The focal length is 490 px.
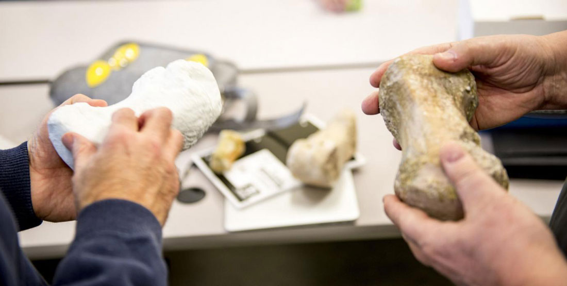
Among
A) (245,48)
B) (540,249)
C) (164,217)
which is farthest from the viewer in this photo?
(245,48)

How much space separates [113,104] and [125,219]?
27 centimetres

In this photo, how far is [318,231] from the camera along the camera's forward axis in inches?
42.3

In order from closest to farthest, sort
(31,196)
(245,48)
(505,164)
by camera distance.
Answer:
(31,196), (505,164), (245,48)

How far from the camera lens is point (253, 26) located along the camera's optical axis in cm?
183

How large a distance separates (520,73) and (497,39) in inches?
3.5

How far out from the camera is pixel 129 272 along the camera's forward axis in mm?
524

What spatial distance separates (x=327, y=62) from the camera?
162 cm

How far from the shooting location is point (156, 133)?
0.63 m

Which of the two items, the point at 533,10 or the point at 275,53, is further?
the point at 275,53

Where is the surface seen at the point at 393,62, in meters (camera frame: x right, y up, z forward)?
(0.17, 0.12, 0.74)

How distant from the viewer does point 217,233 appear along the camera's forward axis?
3.49 feet

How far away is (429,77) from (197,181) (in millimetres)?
684

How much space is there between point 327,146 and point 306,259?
25.4 inches

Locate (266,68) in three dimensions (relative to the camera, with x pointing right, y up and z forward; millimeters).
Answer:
(-58, 247, 1620)

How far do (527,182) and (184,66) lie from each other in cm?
85

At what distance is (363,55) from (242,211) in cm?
77

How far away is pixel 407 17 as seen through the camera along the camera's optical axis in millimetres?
1729

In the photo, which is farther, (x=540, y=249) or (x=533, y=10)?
(x=533, y=10)

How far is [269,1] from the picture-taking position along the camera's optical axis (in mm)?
1959

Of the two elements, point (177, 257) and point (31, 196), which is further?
point (177, 257)

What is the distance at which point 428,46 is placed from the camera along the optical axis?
82 centimetres

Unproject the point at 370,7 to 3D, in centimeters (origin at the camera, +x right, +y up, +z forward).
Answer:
(33, 51, 184)
